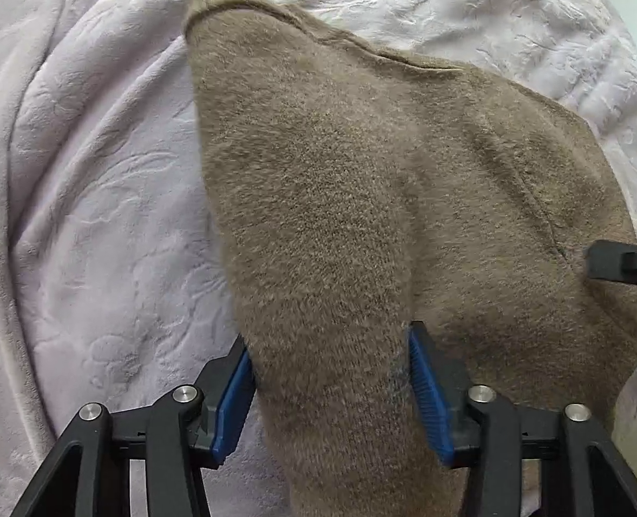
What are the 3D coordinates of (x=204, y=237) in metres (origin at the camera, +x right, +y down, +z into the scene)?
(-0.057, -0.010, 0.161)

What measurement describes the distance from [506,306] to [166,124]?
192 millimetres

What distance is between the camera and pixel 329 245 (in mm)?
101

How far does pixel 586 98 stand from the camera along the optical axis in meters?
0.226

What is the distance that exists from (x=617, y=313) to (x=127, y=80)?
12.17 inches

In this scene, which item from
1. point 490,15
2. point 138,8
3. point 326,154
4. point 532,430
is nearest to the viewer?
point 532,430

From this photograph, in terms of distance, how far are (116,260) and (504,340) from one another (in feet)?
0.630

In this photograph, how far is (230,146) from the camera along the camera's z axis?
105mm

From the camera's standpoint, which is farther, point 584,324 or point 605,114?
point 605,114

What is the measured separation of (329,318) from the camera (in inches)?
3.76

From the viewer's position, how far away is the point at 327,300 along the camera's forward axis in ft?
0.316

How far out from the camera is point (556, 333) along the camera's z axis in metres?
0.133

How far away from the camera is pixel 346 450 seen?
9.1 cm

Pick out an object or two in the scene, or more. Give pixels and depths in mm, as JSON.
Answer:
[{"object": "pale lilac bed cover", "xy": [61, 145], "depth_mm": 146}, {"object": "beige knit sweater", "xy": [386, 199], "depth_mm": 116}]

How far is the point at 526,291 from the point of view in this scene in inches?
5.16

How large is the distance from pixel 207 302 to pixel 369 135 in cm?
10.7

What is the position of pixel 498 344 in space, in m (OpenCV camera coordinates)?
(0.080, 0.040, 0.132)

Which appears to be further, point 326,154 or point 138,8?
point 138,8
